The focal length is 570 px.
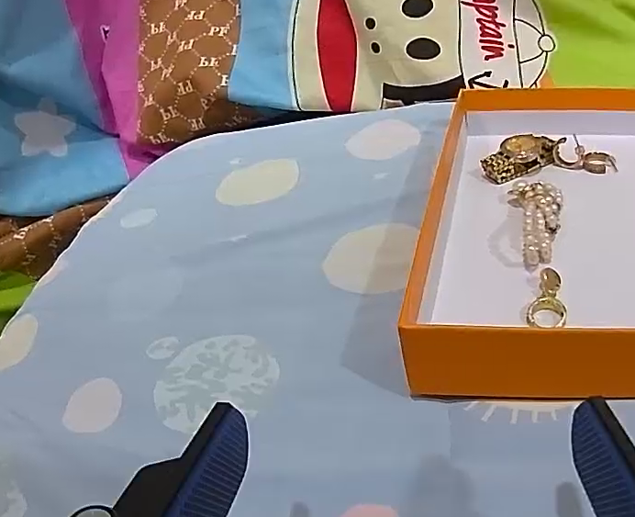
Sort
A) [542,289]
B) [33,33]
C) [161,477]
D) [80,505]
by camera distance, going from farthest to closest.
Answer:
[33,33] > [542,289] > [80,505] > [161,477]

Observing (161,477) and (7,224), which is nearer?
(161,477)

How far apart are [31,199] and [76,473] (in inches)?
15.09

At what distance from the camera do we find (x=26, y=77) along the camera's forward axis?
46.3cm

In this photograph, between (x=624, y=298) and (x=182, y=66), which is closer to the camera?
(x=624, y=298)

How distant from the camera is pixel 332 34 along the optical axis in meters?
0.436

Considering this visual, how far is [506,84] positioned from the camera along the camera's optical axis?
39.6 cm

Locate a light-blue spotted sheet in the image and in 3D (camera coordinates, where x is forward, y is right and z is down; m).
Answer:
(260, 303), at (0.246, -0.025, 0.019)

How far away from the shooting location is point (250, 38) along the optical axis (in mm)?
463

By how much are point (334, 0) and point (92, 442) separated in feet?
1.229

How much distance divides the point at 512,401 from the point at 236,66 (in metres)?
0.384

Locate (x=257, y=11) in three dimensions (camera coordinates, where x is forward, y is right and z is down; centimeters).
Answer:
(45.9, -5.8, -21.4)

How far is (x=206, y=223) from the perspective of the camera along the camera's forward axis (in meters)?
0.314

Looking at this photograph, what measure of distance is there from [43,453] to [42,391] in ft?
0.123

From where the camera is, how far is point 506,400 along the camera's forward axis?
173 millimetres

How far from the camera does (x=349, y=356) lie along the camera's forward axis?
207mm

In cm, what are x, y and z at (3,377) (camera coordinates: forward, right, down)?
(24.4, -15.7, 5.7)

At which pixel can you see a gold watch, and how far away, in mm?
(518, 156), 275 mm

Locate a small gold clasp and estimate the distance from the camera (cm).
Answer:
(546, 308), 19.9 cm

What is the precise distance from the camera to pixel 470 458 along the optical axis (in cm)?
16.0
